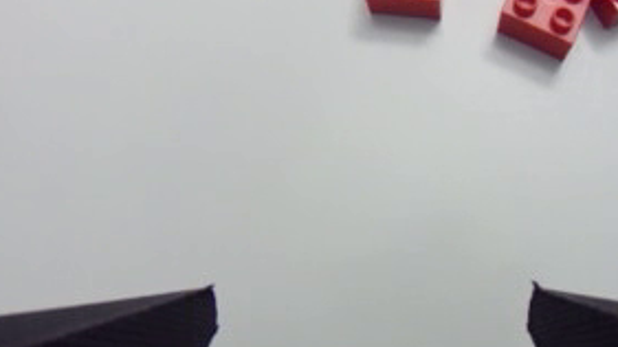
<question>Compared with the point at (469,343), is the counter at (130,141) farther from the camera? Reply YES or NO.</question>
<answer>YES</answer>
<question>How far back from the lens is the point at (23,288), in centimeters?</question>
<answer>roughly 24.2 centimeters</answer>
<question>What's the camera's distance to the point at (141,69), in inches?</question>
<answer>roughly 9.3 inches</answer>
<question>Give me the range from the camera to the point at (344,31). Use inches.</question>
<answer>roughly 8.3 inches</answer>
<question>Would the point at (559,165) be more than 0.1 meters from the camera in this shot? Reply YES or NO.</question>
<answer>YES</answer>
